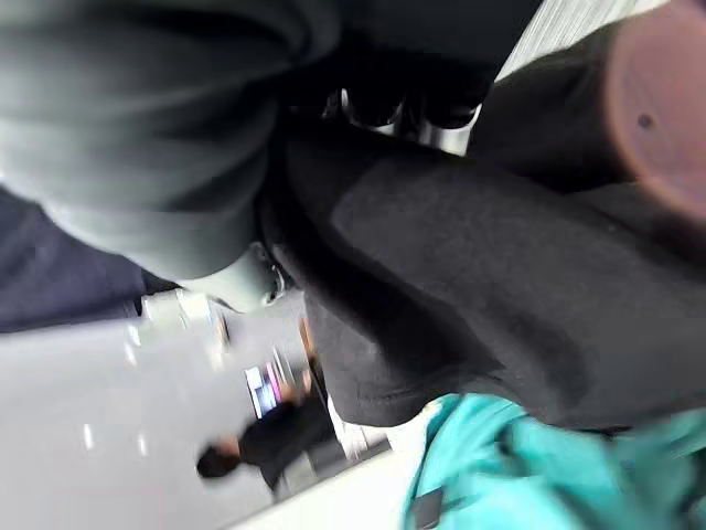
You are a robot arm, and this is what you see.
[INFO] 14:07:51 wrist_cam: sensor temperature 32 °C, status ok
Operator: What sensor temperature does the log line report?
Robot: 32 °C
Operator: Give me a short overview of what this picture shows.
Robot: It is a blurry, upside-down view of an indoor room, with large areas of dark and grey fabric close to the camera and a bright teal fabric at the lower right. In the background, a person with dark hair and dark clothing is near a lit screen, and small lights show on the pale ceiling.
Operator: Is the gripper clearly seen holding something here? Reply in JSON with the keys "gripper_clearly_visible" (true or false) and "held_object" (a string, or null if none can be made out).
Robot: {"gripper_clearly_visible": false, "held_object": null}
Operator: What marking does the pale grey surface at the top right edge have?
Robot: Fine slanting streaks or stripes
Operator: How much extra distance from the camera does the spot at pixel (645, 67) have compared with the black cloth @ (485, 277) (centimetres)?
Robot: 2.5
